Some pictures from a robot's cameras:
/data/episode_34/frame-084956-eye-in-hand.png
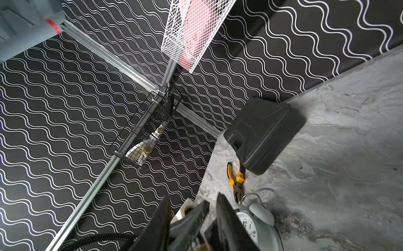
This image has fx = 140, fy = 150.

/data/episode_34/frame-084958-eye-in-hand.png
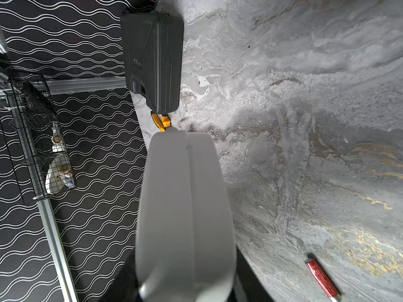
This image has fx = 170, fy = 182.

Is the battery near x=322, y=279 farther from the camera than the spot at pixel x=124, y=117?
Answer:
No
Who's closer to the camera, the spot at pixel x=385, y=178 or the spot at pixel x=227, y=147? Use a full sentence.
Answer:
In the depth comparison of the spot at pixel x=385, y=178 and the spot at pixel x=227, y=147, the closer one is the spot at pixel x=385, y=178.
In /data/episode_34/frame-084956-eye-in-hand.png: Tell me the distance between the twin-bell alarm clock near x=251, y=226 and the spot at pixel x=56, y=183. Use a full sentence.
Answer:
The 3D distance between the twin-bell alarm clock near x=251, y=226 and the spot at pixel x=56, y=183 comes to 66.7 cm.
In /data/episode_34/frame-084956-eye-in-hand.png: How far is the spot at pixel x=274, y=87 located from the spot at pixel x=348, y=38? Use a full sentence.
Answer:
Going straight from the spot at pixel x=274, y=87 to the spot at pixel x=348, y=38 covers 19.4 cm.
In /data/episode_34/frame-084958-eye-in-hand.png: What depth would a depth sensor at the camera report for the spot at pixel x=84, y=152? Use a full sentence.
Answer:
The spot at pixel x=84, y=152 appears at a camera distance of 65.1 cm.
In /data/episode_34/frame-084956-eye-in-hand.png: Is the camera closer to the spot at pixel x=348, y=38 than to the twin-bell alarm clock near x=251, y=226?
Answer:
No
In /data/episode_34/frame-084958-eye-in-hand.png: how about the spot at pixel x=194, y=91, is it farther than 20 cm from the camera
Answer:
Yes
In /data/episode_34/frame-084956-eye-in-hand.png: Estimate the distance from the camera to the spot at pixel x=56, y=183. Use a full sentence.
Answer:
Seen from the camera, the spot at pixel x=56, y=183 lies at a depth of 51.7 cm.
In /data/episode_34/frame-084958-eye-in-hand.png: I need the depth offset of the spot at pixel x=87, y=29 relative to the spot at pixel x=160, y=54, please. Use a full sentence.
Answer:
The depth of the spot at pixel x=87, y=29 exceeds that of the spot at pixel x=160, y=54 by 11.4 cm.
